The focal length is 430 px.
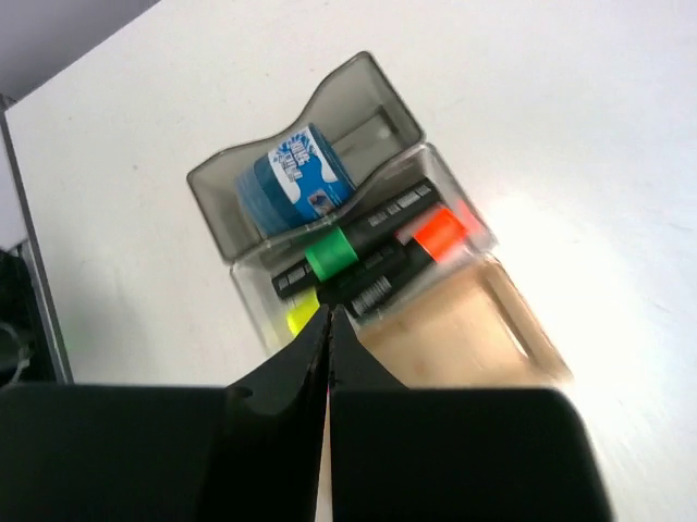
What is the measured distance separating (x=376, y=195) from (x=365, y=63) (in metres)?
0.090

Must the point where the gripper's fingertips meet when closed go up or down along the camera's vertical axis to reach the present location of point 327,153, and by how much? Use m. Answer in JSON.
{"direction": "up", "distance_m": 0.092}

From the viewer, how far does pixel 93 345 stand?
39.7cm

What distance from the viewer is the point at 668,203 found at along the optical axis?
281mm

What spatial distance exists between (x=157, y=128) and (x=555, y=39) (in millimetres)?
355

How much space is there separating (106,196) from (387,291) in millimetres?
300

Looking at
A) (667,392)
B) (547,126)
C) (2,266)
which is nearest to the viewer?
(667,392)

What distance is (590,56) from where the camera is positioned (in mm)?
307

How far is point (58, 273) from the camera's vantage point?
42.1cm

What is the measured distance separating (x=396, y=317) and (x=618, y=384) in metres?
0.153

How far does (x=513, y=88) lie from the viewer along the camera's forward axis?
32.0cm

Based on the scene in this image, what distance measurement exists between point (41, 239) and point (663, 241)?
545 millimetres

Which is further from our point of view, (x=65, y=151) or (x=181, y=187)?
(x=65, y=151)

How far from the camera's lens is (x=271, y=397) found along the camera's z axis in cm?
7.3

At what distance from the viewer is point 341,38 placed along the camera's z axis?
367 mm

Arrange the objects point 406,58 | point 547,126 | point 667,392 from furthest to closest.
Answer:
point 406,58, point 547,126, point 667,392

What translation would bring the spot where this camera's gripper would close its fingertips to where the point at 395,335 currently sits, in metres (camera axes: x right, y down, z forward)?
(0.042, 0.034, 0.171)

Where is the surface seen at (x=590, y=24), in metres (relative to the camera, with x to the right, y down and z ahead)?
(0.178, -0.179, 0.309)

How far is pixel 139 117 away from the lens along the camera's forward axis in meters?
0.418

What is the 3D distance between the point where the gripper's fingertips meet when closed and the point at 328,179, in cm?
15.8

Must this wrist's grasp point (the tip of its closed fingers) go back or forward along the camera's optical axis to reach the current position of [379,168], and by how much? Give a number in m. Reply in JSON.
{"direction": "forward", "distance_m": 0.126}

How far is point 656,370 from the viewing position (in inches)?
10.68

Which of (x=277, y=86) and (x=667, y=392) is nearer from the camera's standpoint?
(x=667, y=392)

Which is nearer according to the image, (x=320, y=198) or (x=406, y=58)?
(x=320, y=198)

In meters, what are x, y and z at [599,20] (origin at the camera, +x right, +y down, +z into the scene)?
(0.183, -0.181, 0.308)

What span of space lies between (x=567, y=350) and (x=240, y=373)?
0.818 ft

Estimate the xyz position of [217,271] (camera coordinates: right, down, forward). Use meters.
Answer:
(-0.114, 0.003, 0.371)
